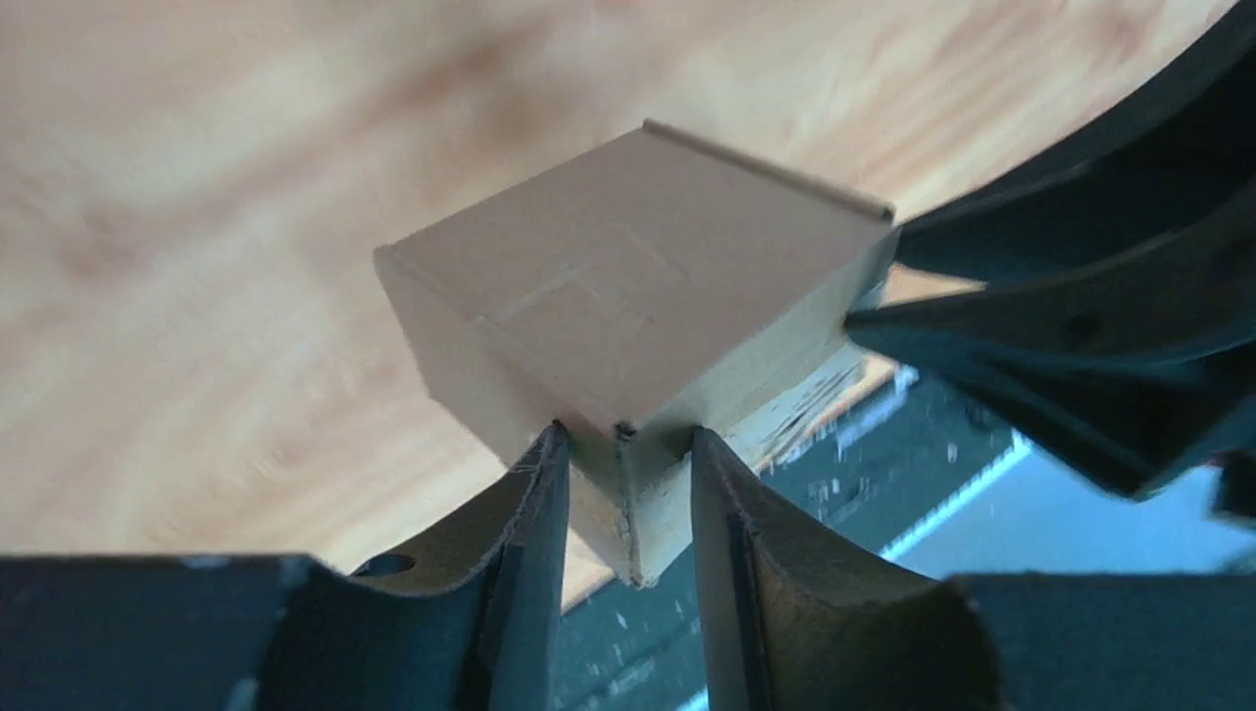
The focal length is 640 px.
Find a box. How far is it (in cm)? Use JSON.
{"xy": [621, 302], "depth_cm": 15.4}
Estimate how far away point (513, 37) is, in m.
0.270
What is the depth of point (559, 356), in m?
0.142
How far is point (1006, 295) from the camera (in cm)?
13.4
